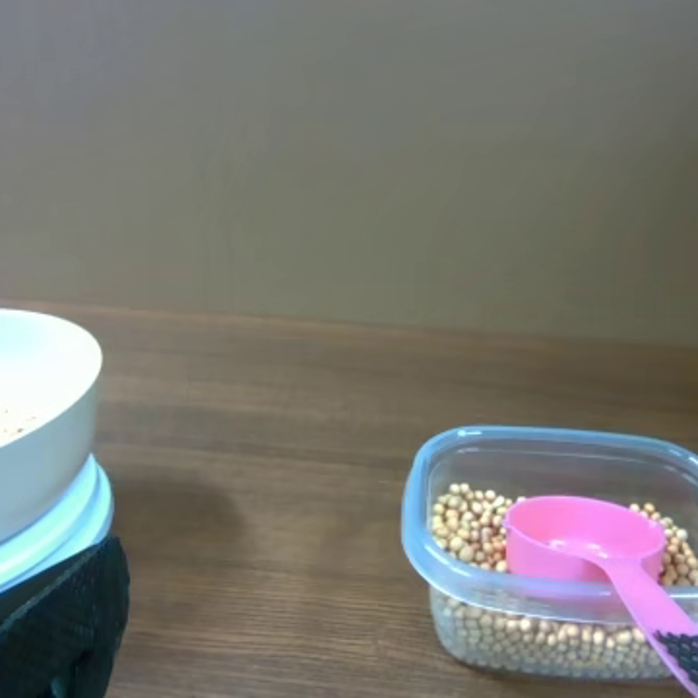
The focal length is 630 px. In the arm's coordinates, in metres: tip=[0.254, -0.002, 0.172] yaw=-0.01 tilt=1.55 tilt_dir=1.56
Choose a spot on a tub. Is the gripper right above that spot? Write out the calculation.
Tub: at (547, 642)
Spot straight below the gripper: below the image
Error right in the image ≈ 0.060 m
Error up in the image ≈ 0.116 m
Image right, in the arm's axes = (cos(yaw), sin(yaw)) = (cos(-0.01), sin(-0.01)) = (1.000, -0.010)
Image up, in the arm's axes = (-sin(yaw), cos(yaw)) = (0.010, 1.000)
Move = error right · image right + error up · image up = 0.060 · (1.000, -0.010) + 0.116 · (0.010, 1.000) = (0.061, 0.115) m
New position = tip + move = (0.254, -0.002) + (0.061, 0.115) = (0.315, 0.113) m
Distance to move = √(0.061² + 0.115²) = 0.130 m
Lined up (within 0.02 m)? 0.130 ≥ 0.02, so no
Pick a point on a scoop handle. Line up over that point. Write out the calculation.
Scoop handle: at (685, 646)
Spot straight below the gripper: below the image
Error right in the image ≈ 0.090 m
Error up in the image ≈ 0.073 m
Image right, in the arm's axes = (cos(yaw), sin(yaw)) = (cos(-0.01), sin(-0.01)) = (1.000, -0.010)
Image up, in the arm's axes = (-sin(yaw), cos(yaw)) = (0.010, 1.000)
Move = error right · image right + error up · image up = 0.090 · (1.000, -0.010) + 0.073 · (0.010, 1.000) = (0.091, 0.072) m
New position = tip + move = (0.254, -0.002) + (0.091, 0.072) = (0.345, 0.070) m
Distance to move = √(0.091² + 0.072²) = 0.116 m
Lined up before moving (within 0.02 m)? 0.116 ≥ 0.02, so no
